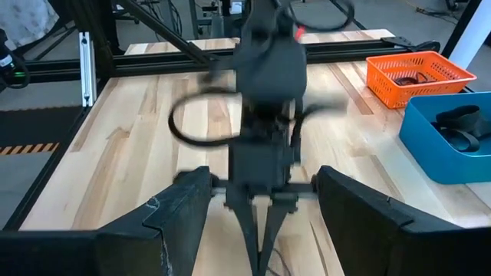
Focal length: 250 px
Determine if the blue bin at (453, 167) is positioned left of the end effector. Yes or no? No
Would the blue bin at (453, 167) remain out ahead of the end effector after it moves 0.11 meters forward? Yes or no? Yes
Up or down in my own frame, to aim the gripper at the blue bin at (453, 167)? Down
